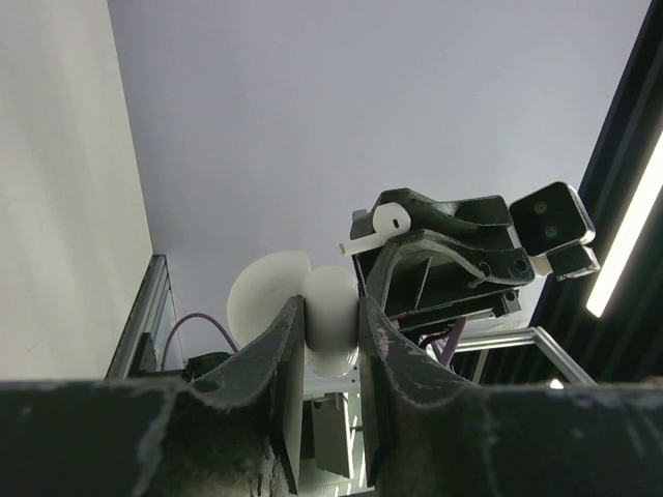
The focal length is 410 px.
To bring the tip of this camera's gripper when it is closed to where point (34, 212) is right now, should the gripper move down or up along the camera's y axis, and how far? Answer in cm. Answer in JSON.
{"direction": "up", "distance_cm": 4.7}

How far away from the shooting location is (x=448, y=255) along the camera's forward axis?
0.20m

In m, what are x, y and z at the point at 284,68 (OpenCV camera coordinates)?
(-0.089, -0.295, 0.662)

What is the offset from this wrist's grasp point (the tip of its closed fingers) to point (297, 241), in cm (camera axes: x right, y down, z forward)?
(-8.0, -3.1, 67.7)

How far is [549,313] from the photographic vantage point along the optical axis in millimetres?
2450

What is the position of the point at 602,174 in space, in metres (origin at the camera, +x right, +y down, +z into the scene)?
(1.404, -0.389, 2.124)

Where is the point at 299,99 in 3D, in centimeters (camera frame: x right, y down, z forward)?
(-6.6, -25.3, 69.2)

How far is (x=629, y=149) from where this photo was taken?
1.99 m

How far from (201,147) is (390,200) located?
0.60 meters

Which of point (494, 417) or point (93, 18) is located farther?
point (93, 18)

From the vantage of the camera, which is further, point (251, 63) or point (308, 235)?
point (308, 235)

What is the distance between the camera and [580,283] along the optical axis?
2232mm

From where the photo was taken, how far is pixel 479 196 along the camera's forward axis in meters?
0.86

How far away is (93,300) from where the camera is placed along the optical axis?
1.424 feet

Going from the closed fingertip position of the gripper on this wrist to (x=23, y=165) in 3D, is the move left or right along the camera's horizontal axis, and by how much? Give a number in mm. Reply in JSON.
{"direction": "left", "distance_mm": 241}

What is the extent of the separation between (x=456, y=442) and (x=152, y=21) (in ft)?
2.36

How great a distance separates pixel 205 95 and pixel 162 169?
0.15 meters

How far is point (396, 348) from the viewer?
0.307 feet

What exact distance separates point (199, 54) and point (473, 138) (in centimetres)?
51.9

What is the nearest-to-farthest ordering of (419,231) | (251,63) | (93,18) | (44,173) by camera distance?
(419,231), (44,173), (93,18), (251,63)

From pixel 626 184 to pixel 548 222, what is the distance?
2167mm

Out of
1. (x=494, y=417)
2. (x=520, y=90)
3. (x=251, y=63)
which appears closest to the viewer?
(x=494, y=417)

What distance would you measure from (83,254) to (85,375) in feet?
0.40

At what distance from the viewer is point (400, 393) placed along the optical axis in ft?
0.21

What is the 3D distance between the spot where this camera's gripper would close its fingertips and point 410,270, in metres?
0.08

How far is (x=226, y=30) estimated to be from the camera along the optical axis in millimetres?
619

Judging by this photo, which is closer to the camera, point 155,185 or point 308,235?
point 155,185
